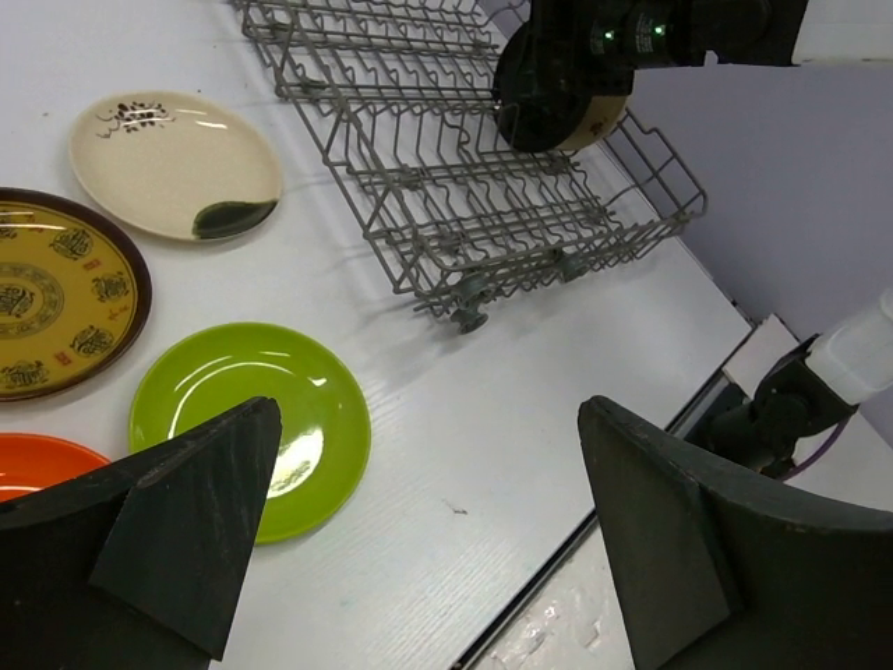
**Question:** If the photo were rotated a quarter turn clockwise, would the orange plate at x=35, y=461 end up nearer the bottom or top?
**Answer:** top

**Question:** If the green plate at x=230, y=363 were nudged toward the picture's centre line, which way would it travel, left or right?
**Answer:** right

